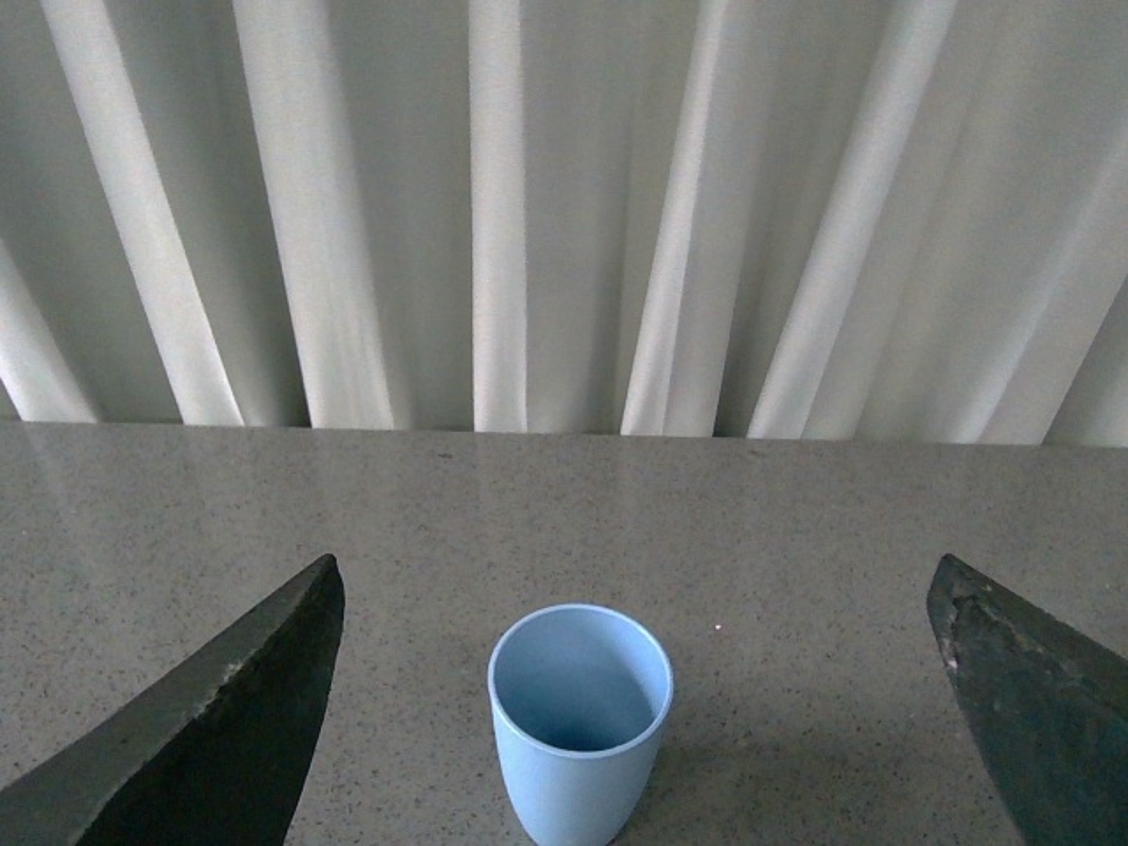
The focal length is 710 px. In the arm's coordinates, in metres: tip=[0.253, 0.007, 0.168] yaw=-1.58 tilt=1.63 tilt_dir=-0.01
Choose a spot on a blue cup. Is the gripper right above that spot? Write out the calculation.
Blue cup: pixel (582, 679)
Spot straight below the gripper: below the picture
Offset right in the picture ≈ 0.006 m
Offset up in the picture ≈ 0.179 m
Picture right, in the arm's axes = (cos(yaw), sin(yaw)) = (cos(-1.58), sin(-1.58)) = (-0.009, -1.000)
Picture up, in the arm's axes = (-sin(yaw), cos(yaw)) = (1.000, -0.009)
Move = offset right · picture right + offset up · picture up = 0.006 · (-0.009, -1.000) + 0.179 · (1.000, -0.009) = (0.179, -0.008) m
New position = tip + move = (0.253, 0.007) + (0.179, -0.008) = (0.432, -0.001) m
Length of the move = √(0.179² + (-0.008)²) = 0.179 m
Lined up (within 0.02 m)? 0.179 ≥ 0.02, so no
